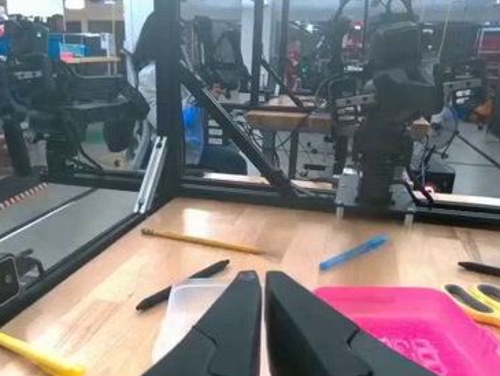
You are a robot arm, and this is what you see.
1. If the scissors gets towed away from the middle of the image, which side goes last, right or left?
Left
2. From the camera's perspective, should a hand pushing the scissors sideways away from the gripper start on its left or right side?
Left
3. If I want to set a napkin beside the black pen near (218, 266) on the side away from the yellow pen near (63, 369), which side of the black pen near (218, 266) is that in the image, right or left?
Right
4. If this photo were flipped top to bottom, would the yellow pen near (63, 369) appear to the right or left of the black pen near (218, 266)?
Left
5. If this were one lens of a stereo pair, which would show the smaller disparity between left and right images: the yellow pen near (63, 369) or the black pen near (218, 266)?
The black pen
